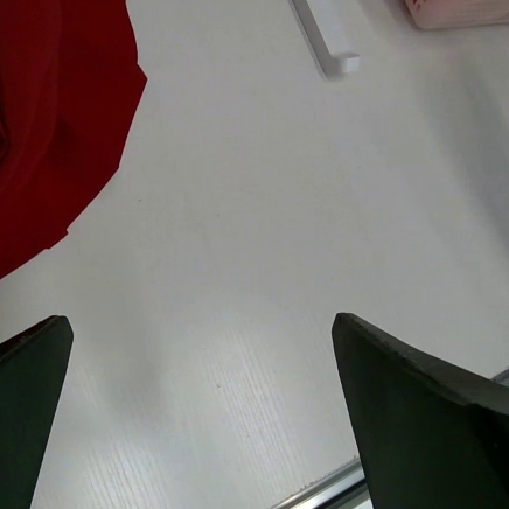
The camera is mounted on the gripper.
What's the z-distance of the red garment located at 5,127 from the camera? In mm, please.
The distance from the camera to the red garment located at 5,127 is 198 mm.
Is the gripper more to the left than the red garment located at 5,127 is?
no
